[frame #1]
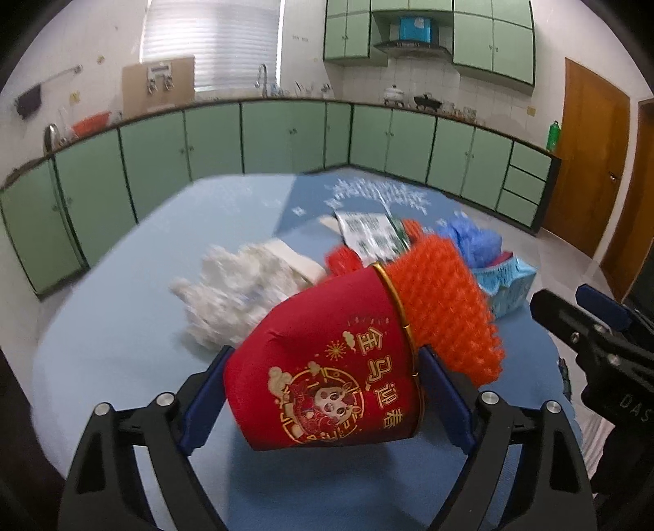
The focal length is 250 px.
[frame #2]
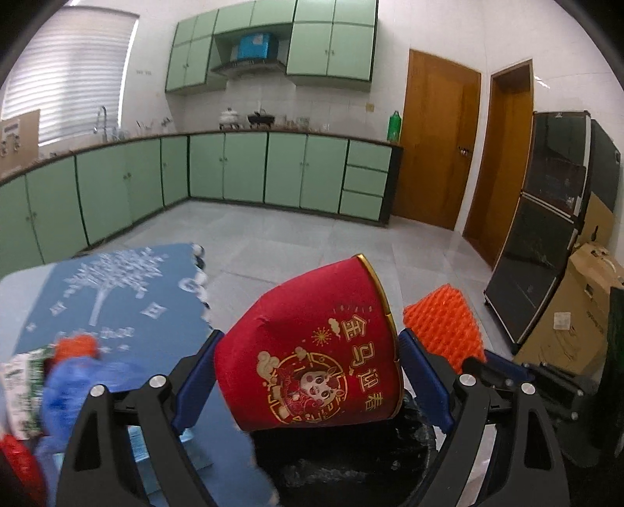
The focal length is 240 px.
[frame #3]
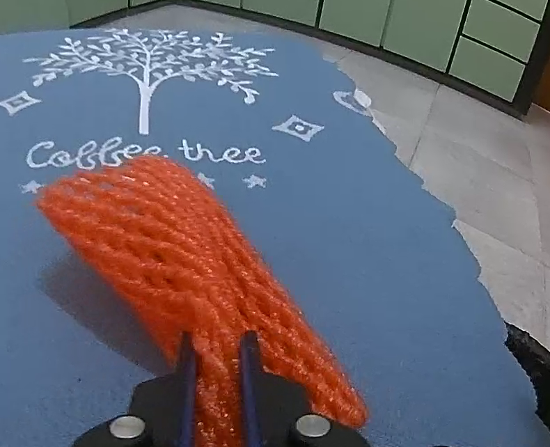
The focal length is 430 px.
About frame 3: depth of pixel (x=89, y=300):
145 millimetres.
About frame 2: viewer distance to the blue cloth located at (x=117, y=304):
237 millimetres.
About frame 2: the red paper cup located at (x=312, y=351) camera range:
95 millimetres.
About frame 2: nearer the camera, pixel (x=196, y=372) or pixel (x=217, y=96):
Pixel (x=196, y=372).
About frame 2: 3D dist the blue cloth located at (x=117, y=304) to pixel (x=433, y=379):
345 millimetres.
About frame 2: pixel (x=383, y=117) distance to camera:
2041 millimetres.
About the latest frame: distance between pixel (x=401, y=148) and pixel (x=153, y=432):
1375 millimetres.
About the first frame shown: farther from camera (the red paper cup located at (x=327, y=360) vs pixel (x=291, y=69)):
Pixel (x=291, y=69).
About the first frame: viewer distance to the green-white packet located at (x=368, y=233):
238 millimetres.
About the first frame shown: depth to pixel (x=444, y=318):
133 millimetres.
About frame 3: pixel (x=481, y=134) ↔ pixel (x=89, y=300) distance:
1763 millimetres.
